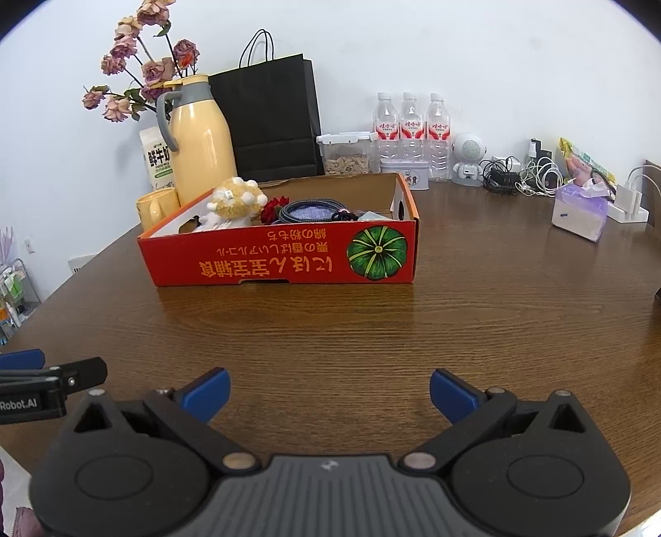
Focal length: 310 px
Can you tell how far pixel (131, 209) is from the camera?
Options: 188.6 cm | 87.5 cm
87.5 cm
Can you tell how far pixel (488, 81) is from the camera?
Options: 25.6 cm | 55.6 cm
55.6 cm
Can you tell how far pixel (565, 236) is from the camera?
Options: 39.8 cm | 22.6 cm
39.8 cm
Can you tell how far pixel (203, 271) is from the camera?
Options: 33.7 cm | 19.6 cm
33.7 cm
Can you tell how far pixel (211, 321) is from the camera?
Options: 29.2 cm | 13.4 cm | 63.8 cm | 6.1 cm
29.2 cm
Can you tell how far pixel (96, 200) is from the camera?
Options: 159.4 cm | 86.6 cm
86.6 cm
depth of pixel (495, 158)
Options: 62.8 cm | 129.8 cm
62.8 cm
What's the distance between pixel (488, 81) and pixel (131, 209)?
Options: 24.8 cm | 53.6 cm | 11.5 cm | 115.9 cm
115.9 cm
